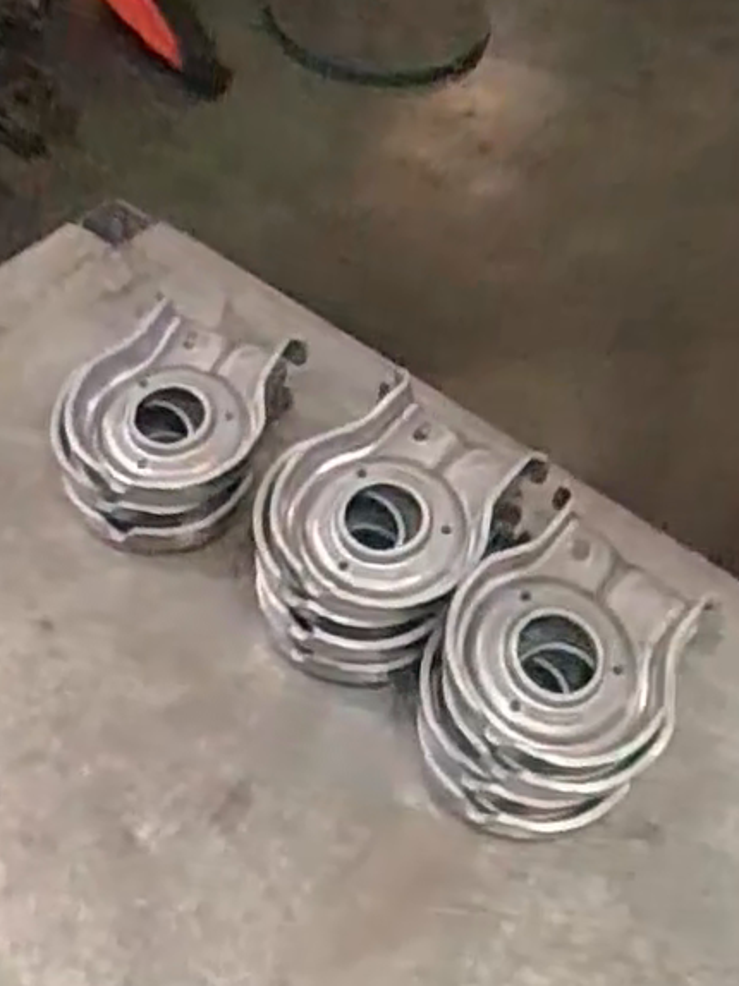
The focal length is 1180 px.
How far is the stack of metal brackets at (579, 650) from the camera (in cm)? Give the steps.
Edges: (634, 564), (458, 816)
True size ≈ 14.5 cm
Size in pixels = √((634 - 458)² + (816 - 564)²) = 307 px
Depth = focal length × true size / size in pixels = 1180 × 14.5 / 307 = 55.7 cm
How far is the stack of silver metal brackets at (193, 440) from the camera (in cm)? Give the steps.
Edges: (208, 327), (106, 541)
True size ≈ 13.2 cm
Size in pixels = √((208 - 106)² + (541 - 327)²) = 237 px
Depth = focal length × true size / size in pixels = 1180 × 13.2 / 237 = 65.7 cm
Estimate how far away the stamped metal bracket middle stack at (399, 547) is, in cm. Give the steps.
Edges: (445, 422), (282, 654)
True size ≈ 14.5 cm
Size in pixels = √((445 - 282)² + (654 - 422)²) = 284 px
Depth = focal length × true size / size in pixels = 1180 × 14.5 / 284 = 60.2 cm
